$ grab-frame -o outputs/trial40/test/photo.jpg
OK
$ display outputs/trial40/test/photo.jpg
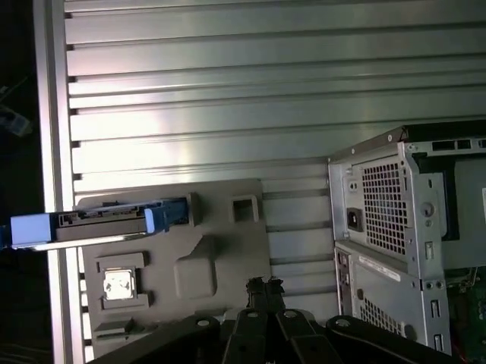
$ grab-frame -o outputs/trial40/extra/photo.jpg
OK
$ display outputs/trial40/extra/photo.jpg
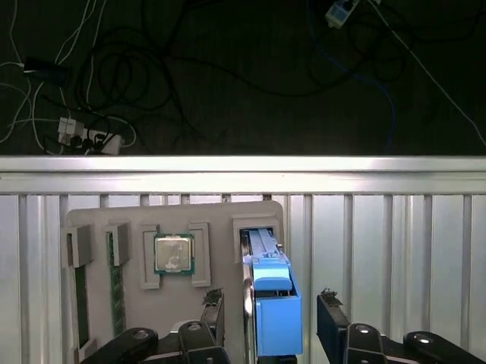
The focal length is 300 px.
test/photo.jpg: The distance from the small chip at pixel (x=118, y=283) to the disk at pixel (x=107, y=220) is 16.1 cm.
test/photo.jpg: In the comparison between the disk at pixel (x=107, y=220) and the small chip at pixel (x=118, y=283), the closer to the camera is the disk.
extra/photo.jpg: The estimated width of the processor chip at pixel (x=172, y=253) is 3.5 cm.
